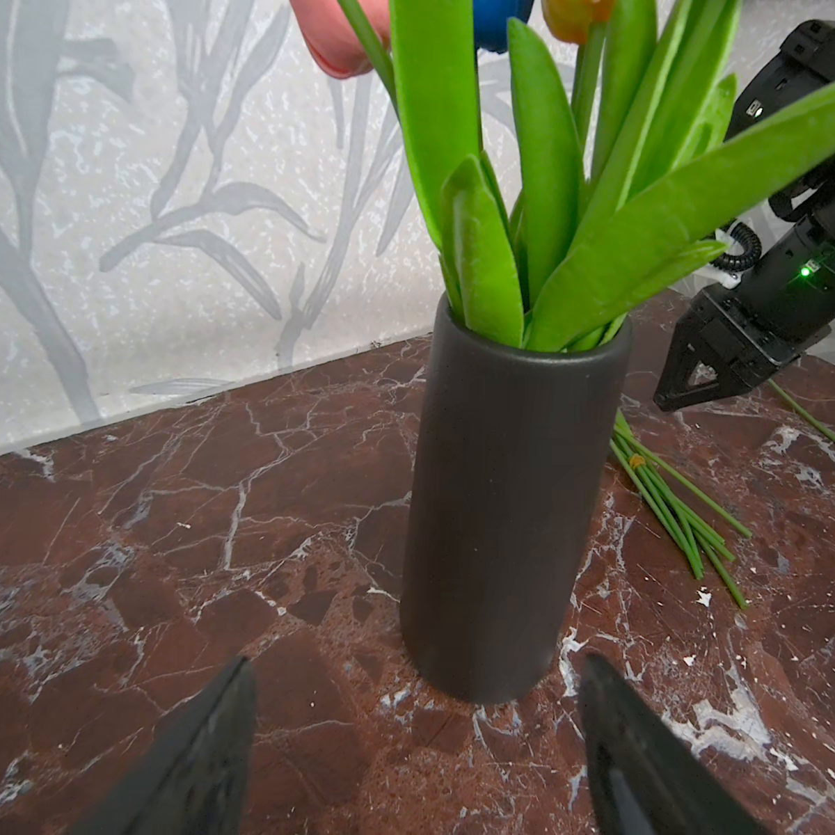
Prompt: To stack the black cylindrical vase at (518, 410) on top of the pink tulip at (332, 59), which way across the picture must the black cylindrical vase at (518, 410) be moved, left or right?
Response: left

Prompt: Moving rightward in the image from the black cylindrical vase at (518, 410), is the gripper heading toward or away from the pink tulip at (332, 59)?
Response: away from

